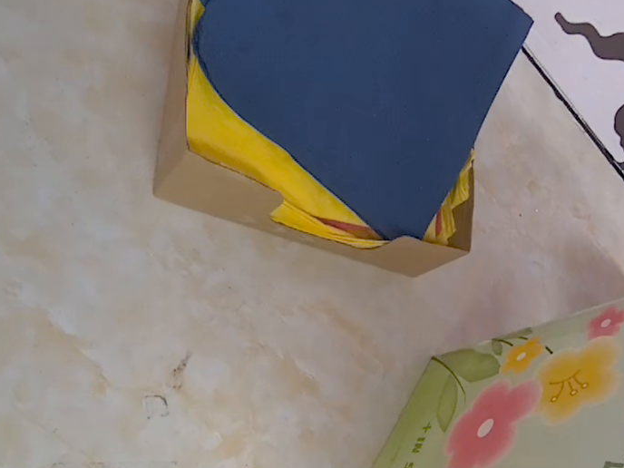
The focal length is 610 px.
> From the viewpoint of this shot, is pixel x=303, y=111 under 200 mm away?
No
> Could you check which is nearer to the camera, pixel x=19, y=96 or pixel x=622, y=432?
Pixel x=622, y=432
> Estimate the distance from the camera to pixel x=84, y=84.
369 mm
> What is the distance between the camera and pixel x=75, y=457?
302 mm
> If you measured from the camera, would pixel x=612, y=224 or pixel x=191, y=258 be closer?
Pixel x=191, y=258
> How far is pixel x=622, y=432 to pixel x=303, y=111?
248 mm
> Length of the straight line joining pixel x=84, y=84 and pixel x=19, y=96?
37 mm
